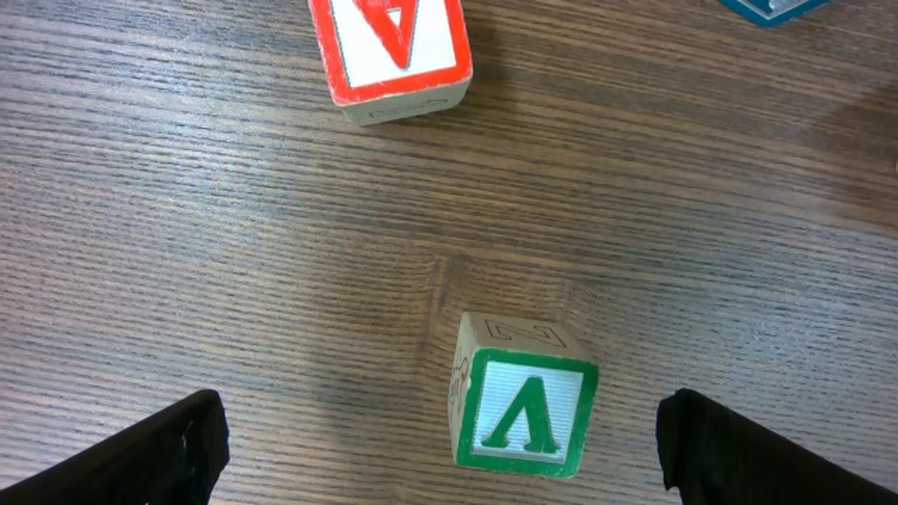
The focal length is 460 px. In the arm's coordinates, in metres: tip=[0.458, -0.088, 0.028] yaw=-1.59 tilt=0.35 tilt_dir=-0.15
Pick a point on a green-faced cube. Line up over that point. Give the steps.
Green-faced cube: at (525, 371)
Where the gripper would land: (441, 359)
Gap right in the picture ~ 0.018 m
Gap up in the picture ~ 0.007 m (measured parallel to the ground, though from here the point appears below the landing spot)
Picture right, in the arm's axes = (cos(yaw), sin(yaw)) = (cos(-1.59), sin(-1.59)) = (-0.019, -1.000)
Picture up, in the arm's axes = (-sin(yaw), cos(yaw)) = (1.000, -0.019)
Move = gap right * picture right + gap up * picture up = 0.018 * (-0.019, -1.000) + 0.007 * (1.000, -0.019) = (0.007, -0.018) m
Goal = tip + move = (0.458, -0.088) + (0.007, -0.018) = (0.465, -0.106) m
Distance to move = sqrt(0.007**2 + (-0.018)**2) = 0.019 m
Lined up to begin with (within 0.02 m)? 0.019 < 0.02, so yes
